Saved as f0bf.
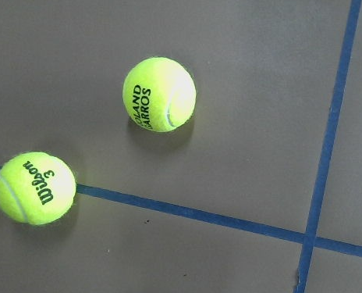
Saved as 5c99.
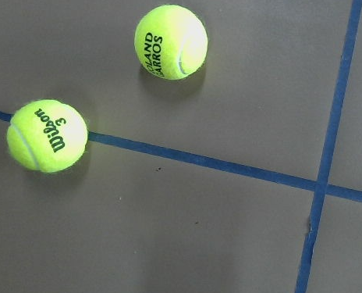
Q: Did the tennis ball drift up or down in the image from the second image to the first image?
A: down
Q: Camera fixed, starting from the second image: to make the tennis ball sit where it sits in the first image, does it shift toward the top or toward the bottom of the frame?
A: toward the bottom
